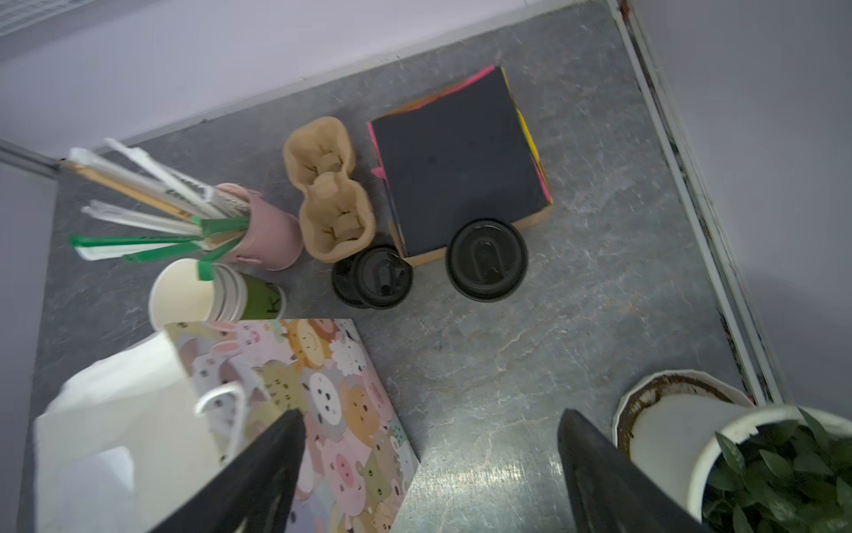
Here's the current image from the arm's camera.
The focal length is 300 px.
Operator: Relative to my fingertips, how far to the side is the thin black sheet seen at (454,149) (millimeters)?
Robot: 33 mm to the right
Operator: Is the glossy plastic lid seen at (486,252) leftward or rightward of the gripper?
Robot: Right
Operator: What is the projected distance from the fingertips to the glossy plastic lid seen at (486,252) along the approach direction (millimeters)?
Robot: 229 mm
Operator: In the approach direction, what's the distance between the fingertips and the thin black sheet (millimeters)?
Robot: 377 mm
Operator: The thin black sheet relative to the end effector axis, up/down, as seen from the wrist camera (millimeters)?
Robot: 30 mm up
